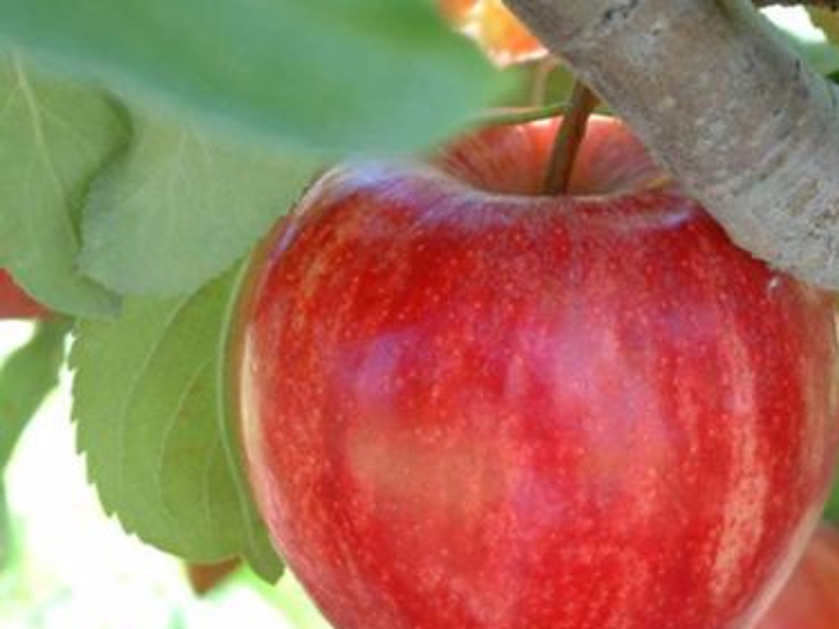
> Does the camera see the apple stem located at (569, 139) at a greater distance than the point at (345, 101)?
yes
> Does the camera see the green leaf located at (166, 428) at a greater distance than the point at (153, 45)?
yes
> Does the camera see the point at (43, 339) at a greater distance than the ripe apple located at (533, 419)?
yes
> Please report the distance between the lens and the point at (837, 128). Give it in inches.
about 16 inches
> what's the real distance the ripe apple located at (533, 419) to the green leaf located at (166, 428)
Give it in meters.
about 0.08 meters
